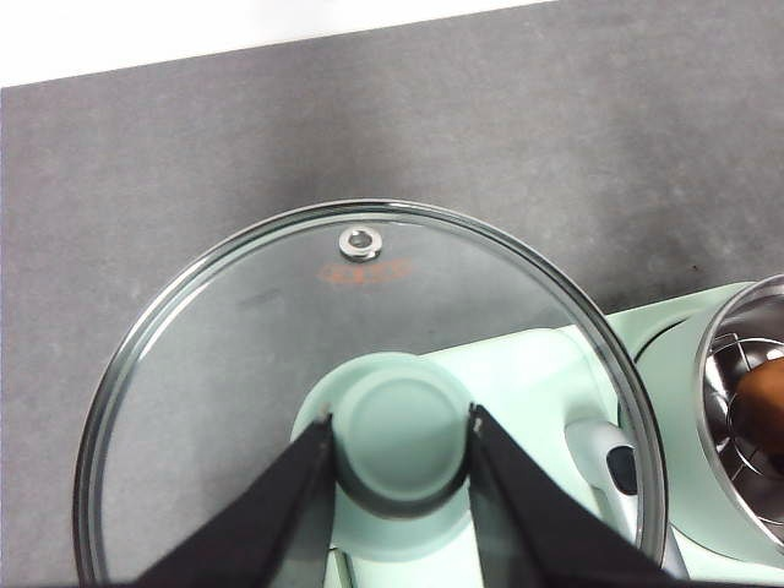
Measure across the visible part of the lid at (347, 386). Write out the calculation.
True span ~ 15.2 cm
Opposite edges: (96, 396), (636, 375)
Span in the image = sqrt((636 - 96)**2 + (396 - 375)**2) = 540 px
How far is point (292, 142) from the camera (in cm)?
46.7
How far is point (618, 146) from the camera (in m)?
0.49
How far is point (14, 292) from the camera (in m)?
0.41
